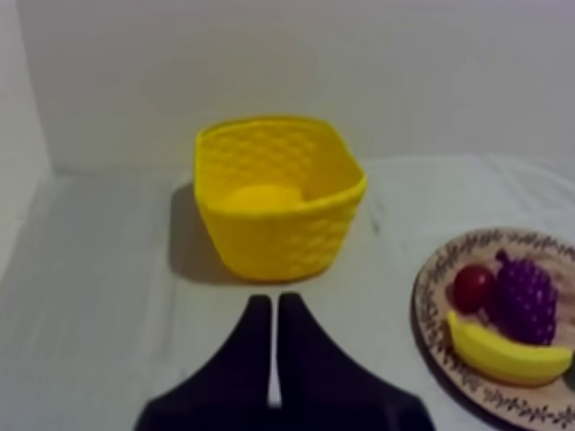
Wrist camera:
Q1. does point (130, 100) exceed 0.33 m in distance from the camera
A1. yes

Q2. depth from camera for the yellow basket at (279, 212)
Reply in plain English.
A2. The camera is 0.45 m from the yellow basket at (279, 212).

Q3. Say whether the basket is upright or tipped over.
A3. upright

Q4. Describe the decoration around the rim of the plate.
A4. The rim has a dark, leafy-looking pattern on a pale background.

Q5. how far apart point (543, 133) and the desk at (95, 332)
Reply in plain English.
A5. I get 0.85 m.

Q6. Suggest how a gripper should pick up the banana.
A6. Grip gently across its middle

